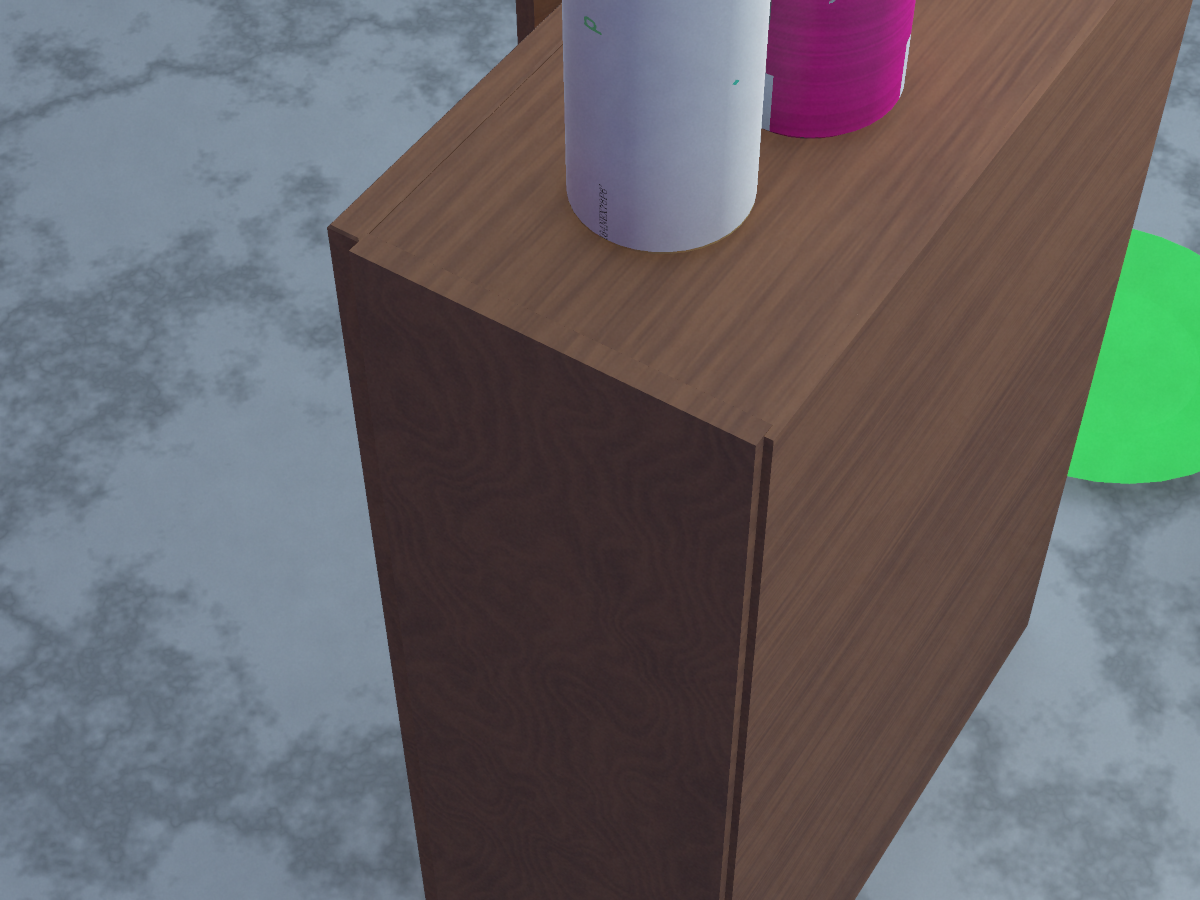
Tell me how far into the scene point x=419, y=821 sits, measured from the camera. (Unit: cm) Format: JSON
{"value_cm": 103}
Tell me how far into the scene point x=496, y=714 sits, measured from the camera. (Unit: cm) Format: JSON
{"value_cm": 88}
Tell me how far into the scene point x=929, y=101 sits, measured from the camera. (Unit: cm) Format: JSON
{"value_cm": 76}
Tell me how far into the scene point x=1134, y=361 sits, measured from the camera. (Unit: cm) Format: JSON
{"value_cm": 142}
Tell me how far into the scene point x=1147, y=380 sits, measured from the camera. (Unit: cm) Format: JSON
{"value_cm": 140}
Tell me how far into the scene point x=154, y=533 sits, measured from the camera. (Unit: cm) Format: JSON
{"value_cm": 133}
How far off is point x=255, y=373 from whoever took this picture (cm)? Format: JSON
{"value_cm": 142}
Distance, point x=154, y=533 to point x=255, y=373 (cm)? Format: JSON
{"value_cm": 15}
